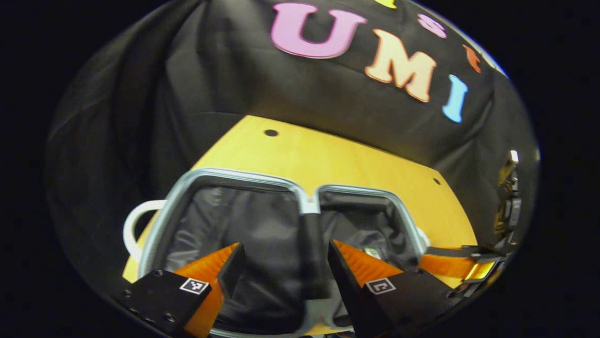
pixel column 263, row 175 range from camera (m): 0.295
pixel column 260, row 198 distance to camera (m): 0.275
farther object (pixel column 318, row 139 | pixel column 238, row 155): pixel column 318, row 139
